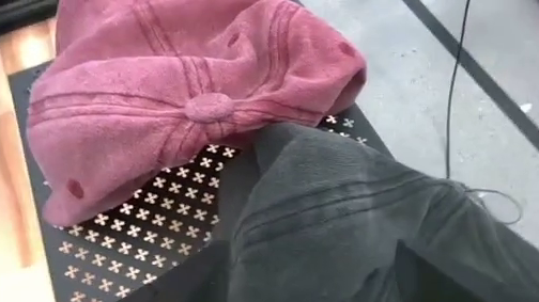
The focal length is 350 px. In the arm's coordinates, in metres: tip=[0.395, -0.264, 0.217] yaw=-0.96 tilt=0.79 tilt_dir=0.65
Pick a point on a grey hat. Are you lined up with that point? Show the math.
Grey hat: pixel (350, 235)
Where the gripper would land if lowered straight down: (312, 271)
Offset right in the image: about 0.015 m
Offset up in the image: about 0.014 m
Image right, in the arm's axes = (cos(yaw), sin(yaw)) = (cos(-0.96), sin(-0.96)) = (0.574, -0.819)
Image up, in the arm's axes = (-sin(yaw), cos(yaw)) = (0.819, 0.574)
Move = offset right * image right + offset up * image up = 0.015 * (0.574, -0.819) + 0.014 * (0.819, 0.574) = (0.020, -0.004) m
Goal = tip + move = (0.395, -0.264) + (0.020, -0.004) = (0.415, -0.268) m
Length of the move = sqrt(0.020^2 + (-0.004)^2) = 0.02040 m
Lined up (within 0.02 m)? 0.02040 >= 0.02, so no
